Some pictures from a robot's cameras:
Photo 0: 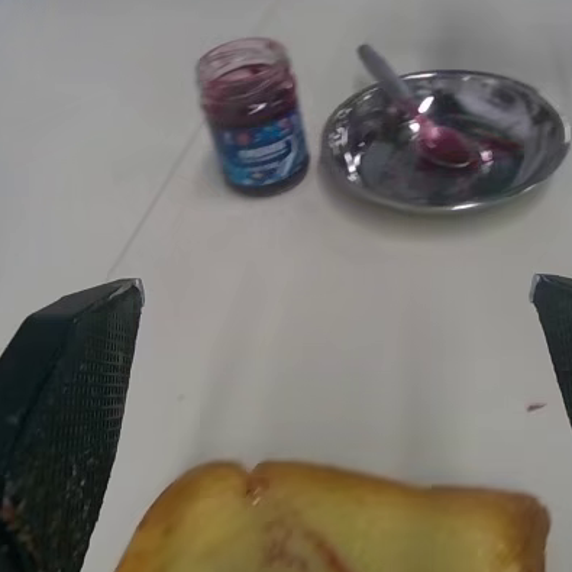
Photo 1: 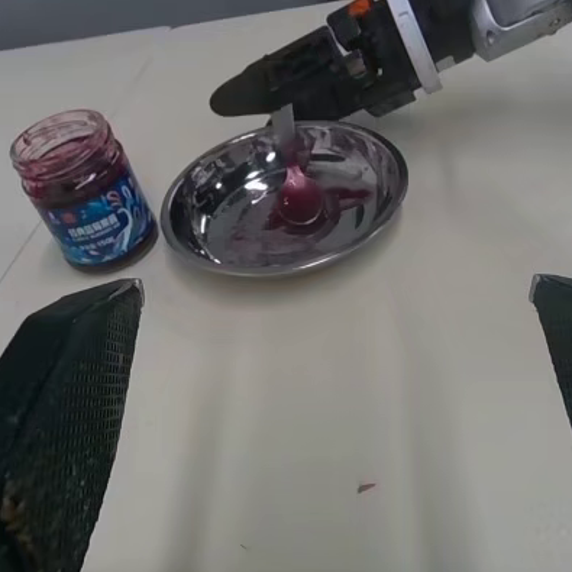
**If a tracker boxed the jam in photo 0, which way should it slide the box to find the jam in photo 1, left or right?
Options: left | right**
left

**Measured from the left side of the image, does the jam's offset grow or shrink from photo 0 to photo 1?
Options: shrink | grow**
shrink

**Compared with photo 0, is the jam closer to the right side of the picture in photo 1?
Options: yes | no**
no

